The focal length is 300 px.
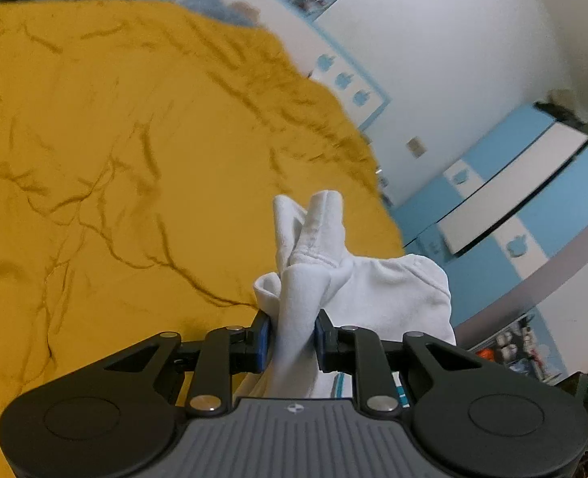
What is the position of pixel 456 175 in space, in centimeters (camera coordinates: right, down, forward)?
(128.4, -50.8, 208.5)

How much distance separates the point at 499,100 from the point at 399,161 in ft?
3.420

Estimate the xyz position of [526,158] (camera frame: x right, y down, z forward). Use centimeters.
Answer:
(164.8, -58.3, 160.4)

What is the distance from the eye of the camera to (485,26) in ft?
4.682

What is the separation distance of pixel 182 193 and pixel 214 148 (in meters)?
0.191

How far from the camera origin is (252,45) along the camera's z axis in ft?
3.856

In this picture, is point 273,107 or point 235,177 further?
point 273,107

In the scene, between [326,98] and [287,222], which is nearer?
[287,222]

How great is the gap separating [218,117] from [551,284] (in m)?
2.118

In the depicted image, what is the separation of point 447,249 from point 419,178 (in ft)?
2.343

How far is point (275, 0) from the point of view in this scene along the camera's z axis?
54.47 inches

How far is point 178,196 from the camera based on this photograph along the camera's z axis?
37.4 centimetres

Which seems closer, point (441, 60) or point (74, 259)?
point (74, 259)

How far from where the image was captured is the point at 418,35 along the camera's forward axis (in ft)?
5.083

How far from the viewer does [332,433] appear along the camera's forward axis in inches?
2.01

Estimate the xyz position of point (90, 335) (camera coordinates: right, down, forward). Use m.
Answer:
(-0.154, 0.072, 0.180)

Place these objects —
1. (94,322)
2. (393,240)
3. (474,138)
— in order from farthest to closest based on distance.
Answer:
(474,138) > (393,240) > (94,322)

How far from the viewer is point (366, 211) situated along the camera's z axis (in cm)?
109.1

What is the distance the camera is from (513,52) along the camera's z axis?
59.75 inches

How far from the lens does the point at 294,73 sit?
51.73 inches

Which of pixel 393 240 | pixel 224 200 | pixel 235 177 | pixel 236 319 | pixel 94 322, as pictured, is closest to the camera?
pixel 94 322

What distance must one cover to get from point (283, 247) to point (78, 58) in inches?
21.54

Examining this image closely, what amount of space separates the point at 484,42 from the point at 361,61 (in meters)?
1.005
